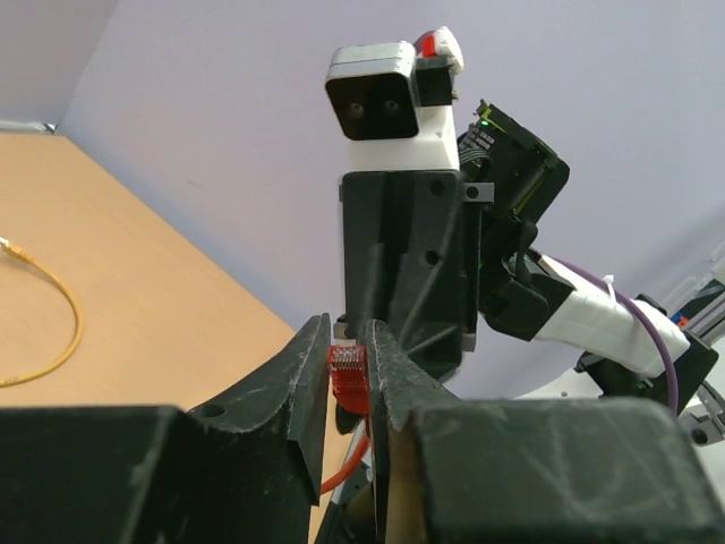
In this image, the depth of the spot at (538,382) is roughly 821 millimetres.
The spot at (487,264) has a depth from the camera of 316 millimetres.
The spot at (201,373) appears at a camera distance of 562 millimetres.
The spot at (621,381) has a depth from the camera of 453 millimetres.
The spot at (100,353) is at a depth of 484 millimetres.
